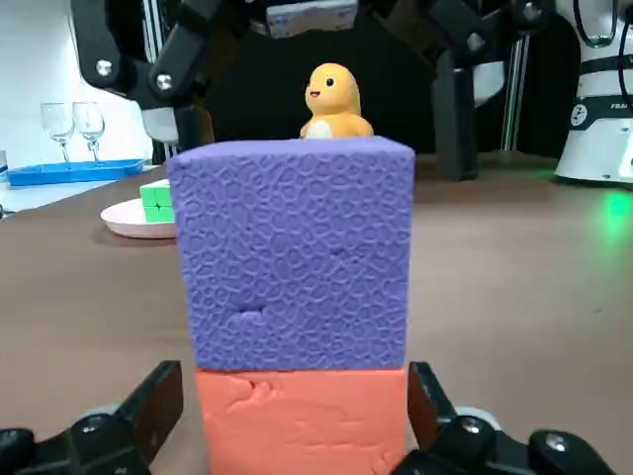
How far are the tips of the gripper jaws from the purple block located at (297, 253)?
75 mm from the fingertips.
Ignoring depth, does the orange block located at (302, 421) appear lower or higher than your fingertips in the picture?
In the picture, the orange block located at (302, 421) appears lower than the fingertips.
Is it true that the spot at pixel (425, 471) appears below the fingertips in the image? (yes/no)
Yes.
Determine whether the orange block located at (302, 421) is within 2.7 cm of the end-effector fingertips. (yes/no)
No.
